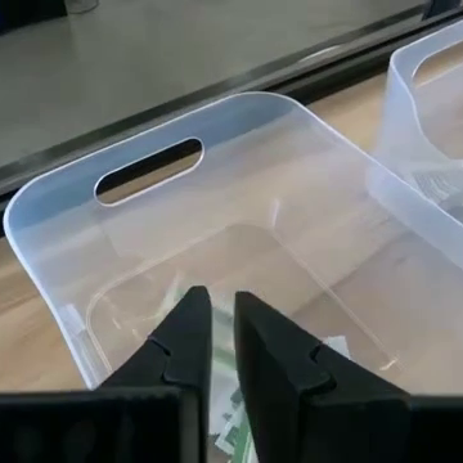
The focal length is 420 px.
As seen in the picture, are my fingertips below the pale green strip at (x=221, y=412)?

No.

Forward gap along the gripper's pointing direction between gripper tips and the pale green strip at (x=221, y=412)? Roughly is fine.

Around 2 inches.

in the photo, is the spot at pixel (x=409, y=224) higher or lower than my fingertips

Higher.

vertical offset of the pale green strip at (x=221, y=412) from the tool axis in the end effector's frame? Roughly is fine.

Down: 3 inches.

